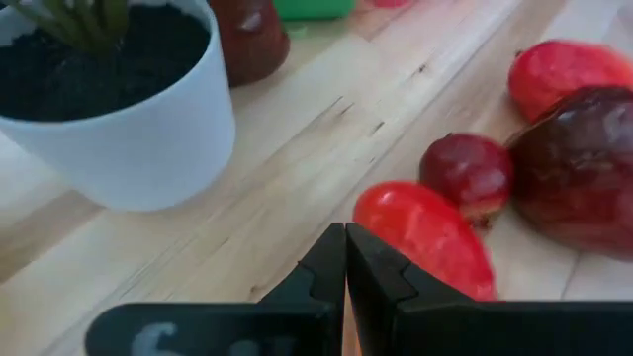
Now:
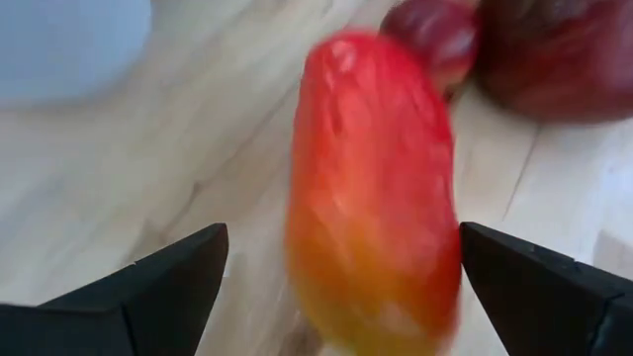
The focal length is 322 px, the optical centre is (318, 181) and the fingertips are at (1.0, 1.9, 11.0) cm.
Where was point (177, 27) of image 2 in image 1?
[250, 143]
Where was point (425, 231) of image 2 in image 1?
out of view
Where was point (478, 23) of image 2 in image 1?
[509, 160]
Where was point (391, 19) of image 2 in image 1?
[426, 166]
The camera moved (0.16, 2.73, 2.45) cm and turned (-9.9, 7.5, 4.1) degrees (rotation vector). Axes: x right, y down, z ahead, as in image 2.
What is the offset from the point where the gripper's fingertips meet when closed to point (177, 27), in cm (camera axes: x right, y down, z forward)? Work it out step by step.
Same point in image 1: (250, 143)
Lens distortion: small
Corrected for the turn = (250, 143) rotated by (9.9, -7.5, -4.1) degrees = (196, 89)
Shift in y = 89 − 27 = 62 px
Pixels from centre = 89 − 181 = -92 px
Depth = (focal length × move down − pixels from centre × move ahead) ÷ shift = (322 × 2.73 − (-92) × 2.45) ÷ 62 = (879.06 − (-225.4)) ÷ 62 = 1104.46 ÷ 62 = 17.8 cm
Right of the camera ≈ -7.9 cm
Down from the camera ≈ -8.6 cm
Offset = (right, down, depth) − fingertips = (-7.9, -8.6, 17.8) − (1.0, 1.9, 11.0) = (-8.9, -10.5, 6.8) cm
Between the fingers? no
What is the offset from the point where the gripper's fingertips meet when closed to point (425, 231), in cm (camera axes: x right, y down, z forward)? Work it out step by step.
Same point in image 1: out of view, so can't triangulate
Depth ≈ 9.3 cm
Right of the camera = (x − centre x) × depth ÷ focal length = (425 − 318) × 9.3 ÷ 322 = 3.1 cm
Down from the camera = (y − centre y) × depth ÷ focal length = (231 − 181) × 9.3 ÷ 322 = 1.4 cm
Offset = (right, down, depth) − fingertips = (3.1, 1.4, 9.3) − (1.0, 1.9, 11.0) = (2.1, -0.5, -1.7) cm
Between the fingers? maybe
